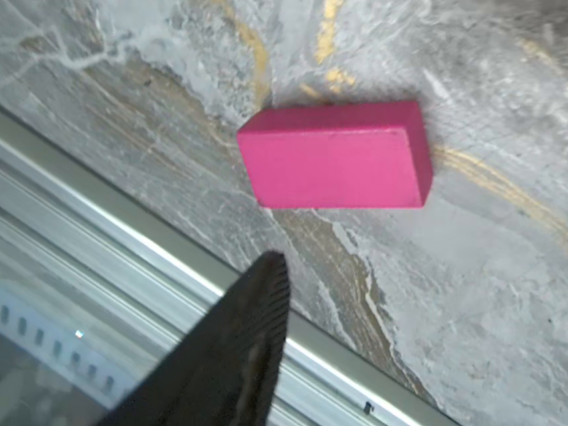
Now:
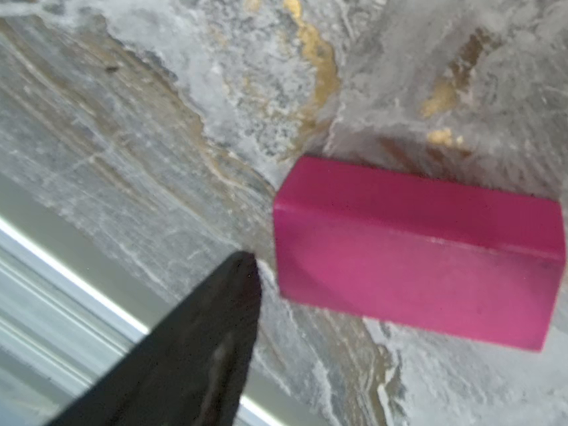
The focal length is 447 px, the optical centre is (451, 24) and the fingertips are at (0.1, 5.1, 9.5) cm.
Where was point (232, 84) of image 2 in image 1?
[211, 73]
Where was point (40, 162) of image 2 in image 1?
[123, 161]
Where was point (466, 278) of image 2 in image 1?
[355, 158]
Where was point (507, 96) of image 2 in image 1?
[359, 34]
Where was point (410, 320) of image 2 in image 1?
[336, 203]
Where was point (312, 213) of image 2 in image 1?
[257, 135]
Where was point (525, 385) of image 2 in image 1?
[460, 267]
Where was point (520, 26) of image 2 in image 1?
out of view
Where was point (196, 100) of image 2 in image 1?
[195, 89]
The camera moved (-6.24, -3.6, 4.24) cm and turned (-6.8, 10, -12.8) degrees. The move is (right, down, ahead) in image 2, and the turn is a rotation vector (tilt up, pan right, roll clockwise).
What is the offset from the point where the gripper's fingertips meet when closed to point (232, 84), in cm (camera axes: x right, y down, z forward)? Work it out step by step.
Same point in image 1: (211, 73)
Lens distortion: small
Corrected for the turn = (211, 73) rotated by (6.8, -10, 12.8) degrees = (99, -48)
Parallax in x = 99 - 232 = -133 px
Pixels from centre = 99 - 451 = -352 px
Depth = (focal length · move right - pixels from centre · move ahead) / parallax = (447 · (-6.24) - (-352) · 4.24) / (-133) = (-2789.28 - (-1492.48)) / (-133) = -1296.8 / (-133) = 9.8 cm
Right of the camera = (x - centre x) · depth / focal length = (232 - 451) · 9.8 / 447 = -4.8 cm
Down from the camera = (y - centre y) · depth / focal length = (84 - 24) · 9.8 / 447 = 1.3 cm
Offset = (right, down, depth) - fingertips = (-4.8, 1.3, 9.8) - (0.1, 5.1, 9.5) = (-4.9, -3.8, 0.3) cm
Would closing now pinch that exact spot? no
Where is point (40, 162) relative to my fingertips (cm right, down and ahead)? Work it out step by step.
Same point in image 1: (123, 161)
Lens distortion: small
Corrected for the turn = (123, 161) rotated by (6.8, -10, 12.8) degrees = (-28, 27)
Parallax in y = 27 - 162 = -135 px
Pixels from centre = 27 - 24 = 3 px
Depth = (focal length · move down - pixels from centre · move ahead) / parallax = (447 · (-3.6) - 3 · 4.24) / (-135) = (-1609.2 - 12.72) / (-135) = -1621.92 / (-135) = 12.0 cm
Right of the camera ≈ -11.1 cm
Down from the camera ≈ 3.5 cm
Offset = (right, down, depth) - fingertips = (-11.1, 3.5, 12.0) - (0.1, 5.1, 9.5) = (-11.2, -1.6, 2.5) cm
Would closing now pinch that exact spot? no
